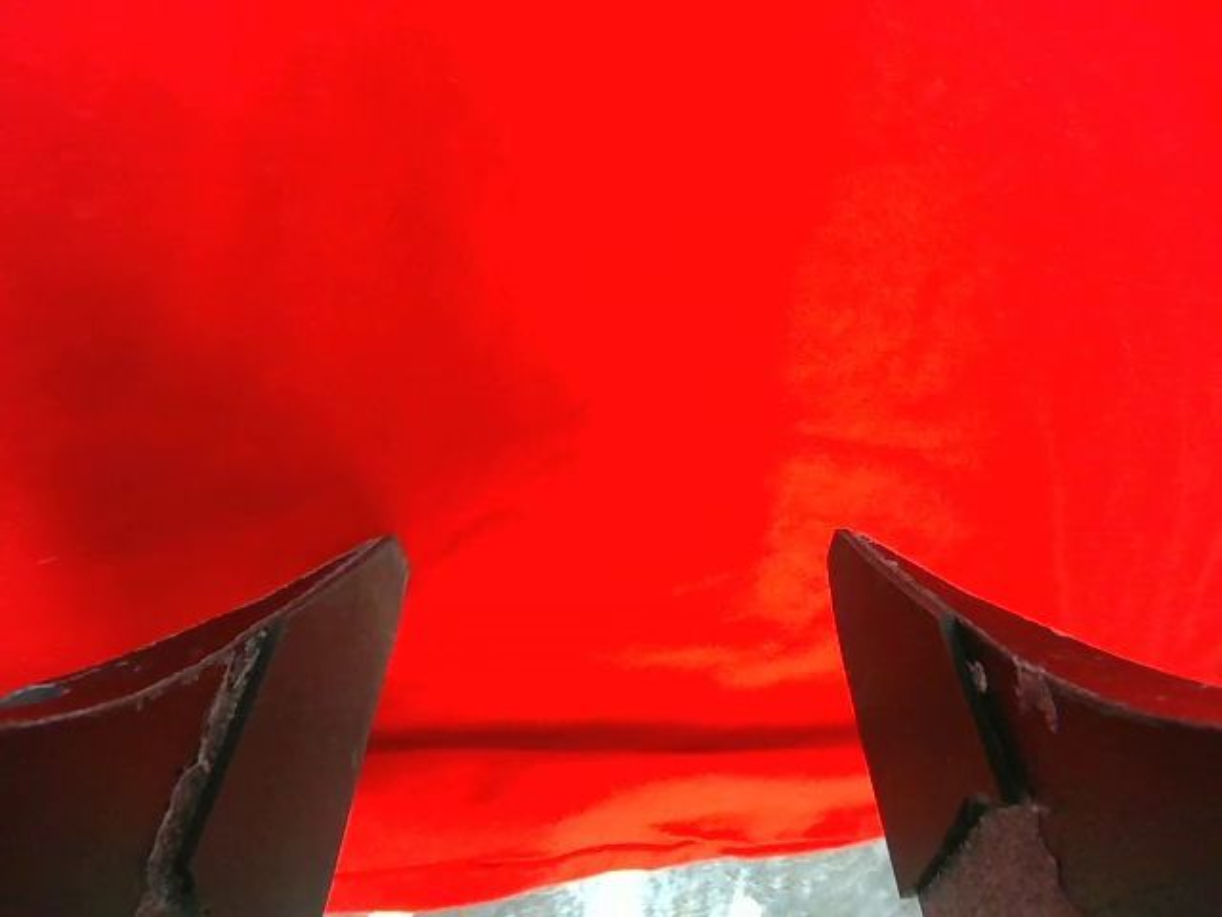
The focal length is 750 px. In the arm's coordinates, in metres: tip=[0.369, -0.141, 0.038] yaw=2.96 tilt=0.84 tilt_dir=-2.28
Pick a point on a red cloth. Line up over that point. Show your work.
Red cloth: at (613, 300)
Going straight down, the gripper lands at: (560, 525)
Gap right in the picture ≈ 0.012 m
Gap up in the picture ≈ 0.050 m
Picture right, in the arm's axes = (cos(yaw), sin(yaw)) = (cos(2.96), sin(2.96)) = (-0.984, 0.181)
Picture up, in the arm's axes = (-sin(yaw), cos(yaw)) = (-0.181, -0.984)
Move = gap right · picture right + gap up · picture up = 0.012 · (-0.984, 0.181) + 0.050 · (-0.181, -0.984) = (-0.021, -0.047) m
Target = tip + move = (0.369, -0.141) + (-0.021, -0.047) = (0.348, -0.188) m
Length of the move = √((-0.021)² + (-0.047)²) = 0.051 m
Lined up to begin with (within 0.02 m)? 0.051 ≥ 0.02, so no
